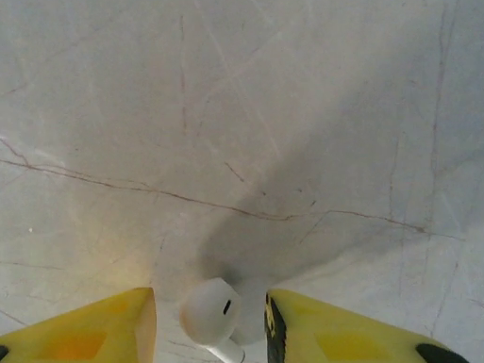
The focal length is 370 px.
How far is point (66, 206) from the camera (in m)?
0.08
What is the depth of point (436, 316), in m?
0.11
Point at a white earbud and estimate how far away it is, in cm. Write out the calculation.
Pixel: (210, 308)
Opposite edges: (181, 326), (236, 322)
Span in the image = sqrt((236 - 181)^2 + (326 - 322)^2) = 55 px
Physical span ≈ 1.4 cm
Depth = focal length * physical span / span in the image = 370 * 1.4 / 55 = 9.4 cm
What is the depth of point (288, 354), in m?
0.07
